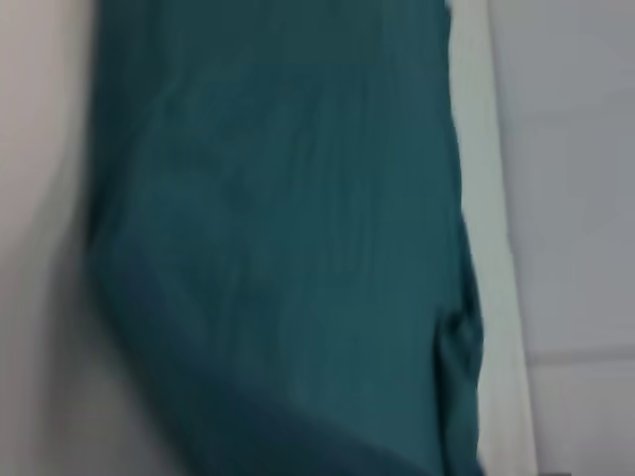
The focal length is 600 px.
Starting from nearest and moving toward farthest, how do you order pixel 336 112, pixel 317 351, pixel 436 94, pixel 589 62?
1. pixel 317 351
2. pixel 336 112
3. pixel 436 94
4. pixel 589 62

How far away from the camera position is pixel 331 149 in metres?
0.384

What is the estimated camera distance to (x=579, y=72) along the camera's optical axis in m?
0.985

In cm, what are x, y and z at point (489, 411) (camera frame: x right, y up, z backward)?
(19.0, -18.0, -64.8)

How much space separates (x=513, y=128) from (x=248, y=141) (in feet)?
2.713

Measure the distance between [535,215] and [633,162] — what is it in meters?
0.155

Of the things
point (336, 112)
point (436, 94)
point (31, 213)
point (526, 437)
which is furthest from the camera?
point (526, 437)

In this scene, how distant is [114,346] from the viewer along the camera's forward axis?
205 millimetres

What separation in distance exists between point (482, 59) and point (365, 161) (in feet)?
2.098

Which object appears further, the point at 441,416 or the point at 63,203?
the point at 441,416

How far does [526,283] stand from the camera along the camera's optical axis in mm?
931

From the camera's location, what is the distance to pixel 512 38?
1.070m

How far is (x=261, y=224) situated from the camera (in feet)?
0.966

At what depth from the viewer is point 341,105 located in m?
0.409

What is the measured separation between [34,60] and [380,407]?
290 millimetres

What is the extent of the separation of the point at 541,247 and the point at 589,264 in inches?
2.92

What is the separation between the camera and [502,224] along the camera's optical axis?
92.0cm

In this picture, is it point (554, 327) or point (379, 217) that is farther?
point (554, 327)

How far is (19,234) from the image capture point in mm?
178

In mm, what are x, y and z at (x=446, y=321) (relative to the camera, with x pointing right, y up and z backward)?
(122, -72, -545)

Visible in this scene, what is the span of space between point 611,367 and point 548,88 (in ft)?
1.509

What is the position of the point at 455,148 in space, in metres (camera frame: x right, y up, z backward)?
(0.160, 0.104, -0.669)

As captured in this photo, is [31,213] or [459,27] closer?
[31,213]
